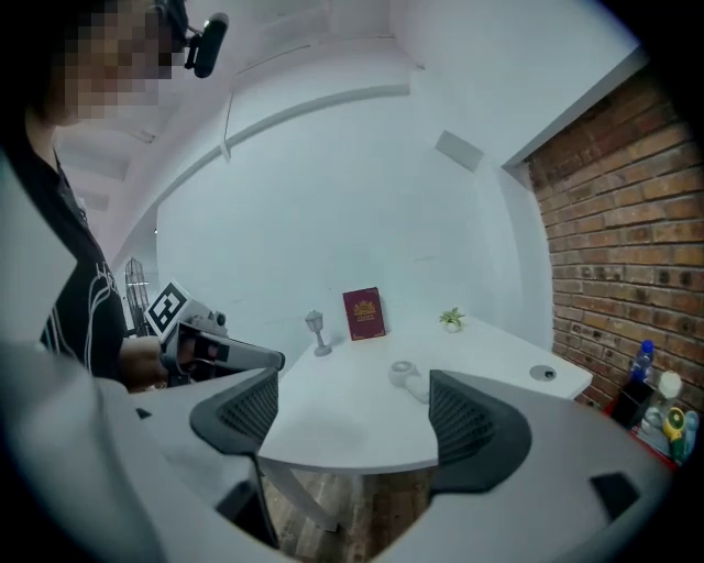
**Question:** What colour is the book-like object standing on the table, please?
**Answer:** It is dark red with gold-coloured decoration.

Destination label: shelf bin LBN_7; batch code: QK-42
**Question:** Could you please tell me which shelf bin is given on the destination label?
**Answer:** The shelf bin given is LBN_7.

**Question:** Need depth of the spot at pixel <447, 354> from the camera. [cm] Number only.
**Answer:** 45.4

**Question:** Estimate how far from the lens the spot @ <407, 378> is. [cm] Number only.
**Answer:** 35.1

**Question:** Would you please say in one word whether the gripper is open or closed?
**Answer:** Open

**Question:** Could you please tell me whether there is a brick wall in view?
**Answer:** Yes, there is a brick wall on the right side of the photo.

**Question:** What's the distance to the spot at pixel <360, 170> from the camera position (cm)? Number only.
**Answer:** 73.0

